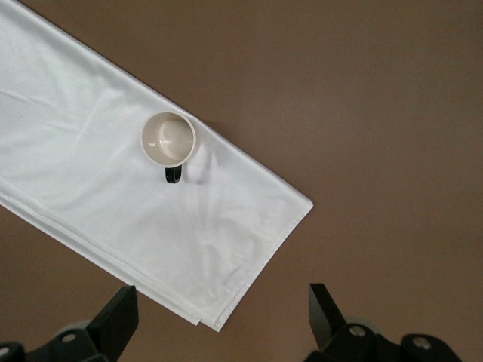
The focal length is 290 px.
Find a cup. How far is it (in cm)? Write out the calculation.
Position in the image: (168, 136)
Endpoints: (142, 132), (190, 156)
Span in the image = √((190 - 142)² + (156 - 132)²) = 54 px
Real span ≈ 10.2 cm
Depth = focal length · real span / span in the image = 290 · 10.2 / 54 = 54.8 cm
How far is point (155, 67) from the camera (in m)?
0.55
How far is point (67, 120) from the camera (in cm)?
56.0
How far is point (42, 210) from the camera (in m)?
0.58
